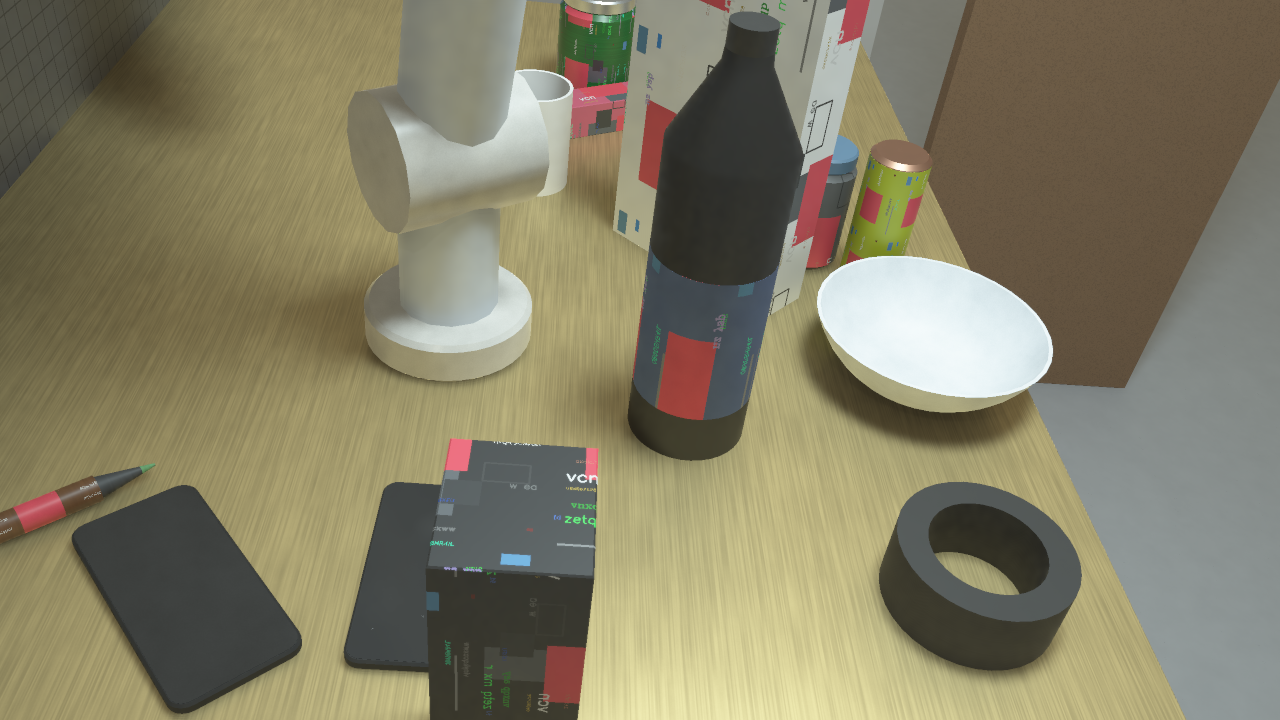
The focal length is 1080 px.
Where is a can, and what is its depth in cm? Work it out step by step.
Location: (887, 200)
Edges: (875, 256), (905, 141)
Size in pixels = sqrt((905 - 875)^2 + (256 - 141)^2) = 119 px
Actual size ≈ 10.1 cm
Distance = focal length * actual size / size in pixels = 1080 * 10.1 / 119 = 91.7 cm
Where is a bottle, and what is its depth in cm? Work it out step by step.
Location: (715, 250)
Edges: (653, 221), (781, 249)
Size in pixels = sqrt((781 - 653)^2 + (249 - 221)^2) = 131 px
Actual size ≈ 8.4 cm
Distance = focal length * actual size / size in pixels = 1080 * 8.4 / 131 = 69.3 cm
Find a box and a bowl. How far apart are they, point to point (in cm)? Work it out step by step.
Box: at (511, 581), depth ≈ 42.7 cm
Bowl: at (932, 333), depth ≈ 92.9 cm
Offset across the image ≈ 32.3 cm
Depth offset = 92.9 - 42.7 = 50.2 cm
Total distance = sqrt(offset across the image^2 + depth offset^2) = sqrt(32.3^2 + 50.2^2) = 59.7 cm
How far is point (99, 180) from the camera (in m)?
0.993
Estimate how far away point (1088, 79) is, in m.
1.936
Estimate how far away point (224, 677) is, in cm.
59.6
